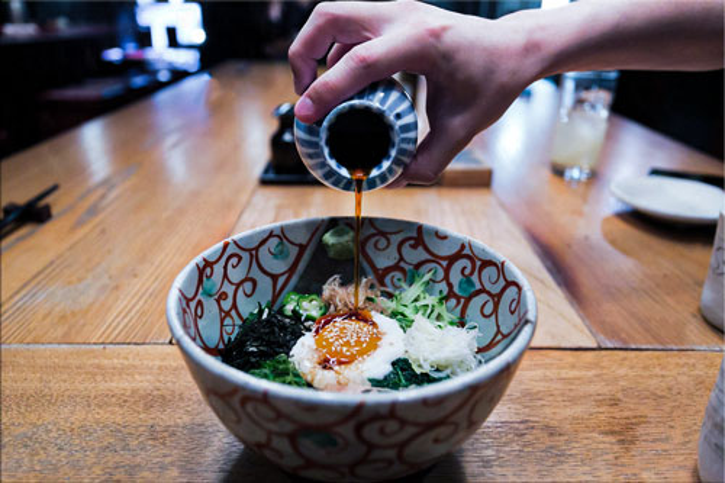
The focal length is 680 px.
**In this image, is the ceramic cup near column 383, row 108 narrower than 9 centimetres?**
Yes.

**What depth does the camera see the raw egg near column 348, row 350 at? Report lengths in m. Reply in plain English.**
The raw egg near column 348, row 350 sits 0.369 metres from the camera.

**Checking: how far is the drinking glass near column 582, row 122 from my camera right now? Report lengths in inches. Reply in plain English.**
From the viewpoint of this photo, the drinking glass near column 582, row 122 is 29.6 inches away.

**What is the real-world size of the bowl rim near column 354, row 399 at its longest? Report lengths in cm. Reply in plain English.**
The overall length of the bowl rim near column 354, row 399 works out to 14.1 centimetres.

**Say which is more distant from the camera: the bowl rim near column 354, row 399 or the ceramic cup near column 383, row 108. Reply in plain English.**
Of the pair the bowl rim near column 354, row 399 and the ceramic cup near column 383, row 108, the one farther out is the ceramic cup.

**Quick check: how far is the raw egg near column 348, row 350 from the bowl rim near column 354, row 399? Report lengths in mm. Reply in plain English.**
Measured in 3D, the distance from the raw egg near column 348, row 350 to the bowl rim near column 354, row 399 is 114 millimetres.

